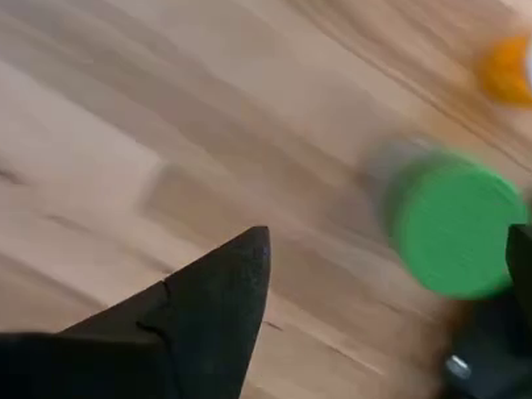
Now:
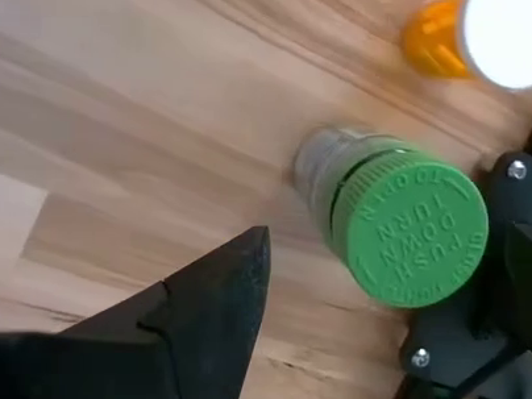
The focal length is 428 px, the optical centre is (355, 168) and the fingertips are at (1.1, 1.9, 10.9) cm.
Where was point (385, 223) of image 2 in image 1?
[439, 227]
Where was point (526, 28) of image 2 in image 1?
out of view
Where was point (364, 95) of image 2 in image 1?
[437, 113]
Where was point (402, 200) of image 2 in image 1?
[456, 206]
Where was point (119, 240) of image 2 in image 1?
[214, 210]
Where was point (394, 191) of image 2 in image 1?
[449, 198]
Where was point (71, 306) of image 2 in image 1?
[170, 257]
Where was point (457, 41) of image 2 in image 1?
[528, 75]
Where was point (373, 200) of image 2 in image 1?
[429, 205]
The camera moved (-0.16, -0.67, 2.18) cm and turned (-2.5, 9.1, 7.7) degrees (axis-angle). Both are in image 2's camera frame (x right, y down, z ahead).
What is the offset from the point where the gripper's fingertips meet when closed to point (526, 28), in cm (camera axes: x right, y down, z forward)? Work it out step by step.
In image 1: out of view, so can't triangulate
Depth by eye ~ 15.2 cm
Right of the camera = (x - centre x) * depth / focal length = (526 - 355) * 15.2 / 428 = 6.1 cm
Down from the camera = (y - centre y) * depth / focal length = (28 - 168) * 15.2 / 428 = -5.0 cm
From the fingertips = (right, down, depth) - fingertips = (6.1, -5.0, 15.2) - (1.1, 1.9, 10.9) = (5.0, -6.9, 4.3) cm
Between the fingers? no
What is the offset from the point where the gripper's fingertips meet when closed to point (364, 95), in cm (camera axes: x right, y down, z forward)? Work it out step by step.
In image 1: (437, 113)
Lens distortion: small
Corrected for the turn = (437, 113) rotated by (2.5, -9.1, -7.7) degrees = (359, 89)
Parallax in y = 89 - 95 = -6 px, too small to triangulate
Depth by eye ~ 20.6 cm
Right of the camera = (x - centre x) * depth / focal length = (364 - 355) * 20.6 / 428 = 0.4 cm
Down from the camera = (y - centre y) * depth / focal length = (95 - 168) * 20.6 / 428 = -3.5 cm
From the fingertips = (right, down, depth) - fingertips = (0.4, -3.5, 20.6) - (1.1, 1.9, 10.9) = (-0.7, -5.4, 9.7) cm
Between the fingers? no
